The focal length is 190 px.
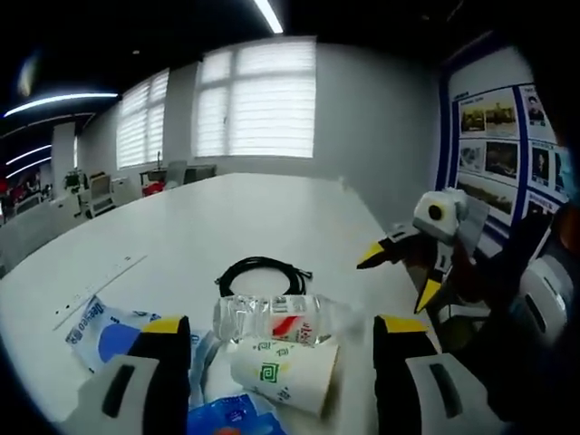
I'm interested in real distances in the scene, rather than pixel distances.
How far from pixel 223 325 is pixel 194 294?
0.393ft

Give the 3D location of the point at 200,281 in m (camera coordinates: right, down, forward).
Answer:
(-0.147, 0.089, 0.298)

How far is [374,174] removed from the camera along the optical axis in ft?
6.387

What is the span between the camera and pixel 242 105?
2.059 m

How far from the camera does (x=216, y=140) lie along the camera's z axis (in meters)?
2.305

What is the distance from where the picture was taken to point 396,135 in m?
1.713

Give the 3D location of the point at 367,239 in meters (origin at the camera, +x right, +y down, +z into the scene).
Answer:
(0.221, 0.028, 0.493)

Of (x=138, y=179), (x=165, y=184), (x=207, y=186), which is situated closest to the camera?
(x=207, y=186)

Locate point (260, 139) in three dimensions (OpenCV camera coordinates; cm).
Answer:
(-31.9, -111.2, 217.7)

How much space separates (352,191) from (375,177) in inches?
41.14

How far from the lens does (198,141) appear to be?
2.360 metres

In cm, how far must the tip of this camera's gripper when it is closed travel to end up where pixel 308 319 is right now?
7.6

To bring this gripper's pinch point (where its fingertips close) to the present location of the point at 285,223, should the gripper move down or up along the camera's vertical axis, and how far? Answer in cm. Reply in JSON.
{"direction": "up", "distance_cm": 6.8}

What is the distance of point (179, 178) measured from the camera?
6.276 feet

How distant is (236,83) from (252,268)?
2.635 meters

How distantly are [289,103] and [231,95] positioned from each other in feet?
2.697

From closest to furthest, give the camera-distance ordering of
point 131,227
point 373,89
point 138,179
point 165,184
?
point 131,227
point 373,89
point 165,184
point 138,179

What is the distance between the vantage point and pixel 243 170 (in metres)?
2.341

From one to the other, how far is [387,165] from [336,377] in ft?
7.240

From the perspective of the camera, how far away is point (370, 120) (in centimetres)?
174.2

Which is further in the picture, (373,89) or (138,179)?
(138,179)

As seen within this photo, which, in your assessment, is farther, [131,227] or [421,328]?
[131,227]

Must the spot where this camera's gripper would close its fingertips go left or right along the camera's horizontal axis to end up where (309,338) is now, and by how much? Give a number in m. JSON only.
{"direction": "right", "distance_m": 0.027}

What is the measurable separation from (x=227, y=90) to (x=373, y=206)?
2.419 m

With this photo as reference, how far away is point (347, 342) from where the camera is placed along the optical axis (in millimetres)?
203

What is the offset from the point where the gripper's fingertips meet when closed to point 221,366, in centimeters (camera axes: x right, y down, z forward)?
(-6.8, 10.0, 3.8)
